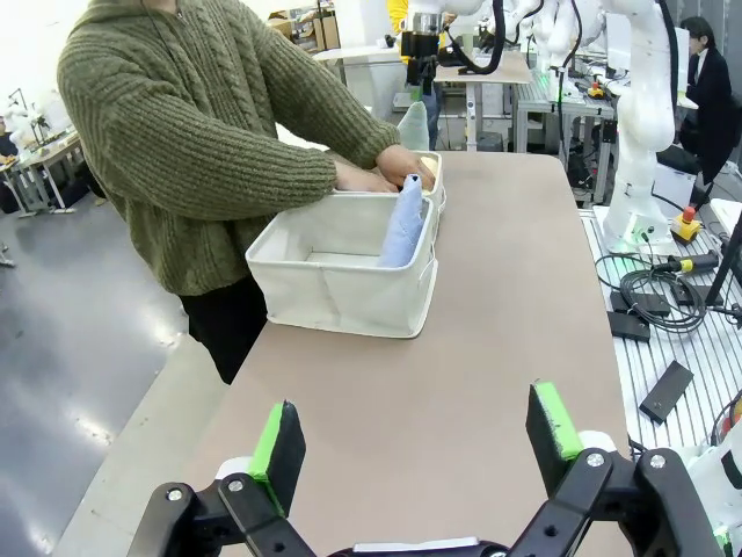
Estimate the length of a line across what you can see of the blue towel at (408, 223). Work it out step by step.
Actual size ~ 5.1 cm
Opposite edges: (391, 218), (421, 227)
Size in the image = sqrt((421 - 391)**2 + (227 - 218)**2) = 31 px
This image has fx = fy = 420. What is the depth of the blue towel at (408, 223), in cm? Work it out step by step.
Distance from the camera = focal length * actual size / size in the image = 420 * 5.1 / 31 = 69.1 cm
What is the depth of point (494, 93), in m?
4.24
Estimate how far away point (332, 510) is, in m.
0.46
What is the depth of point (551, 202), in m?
0.94
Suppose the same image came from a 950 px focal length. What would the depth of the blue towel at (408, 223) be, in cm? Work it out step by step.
Distance from the camera = focal length * actual size / size in the image = 950 * 5.1 / 31 = 156.3 cm
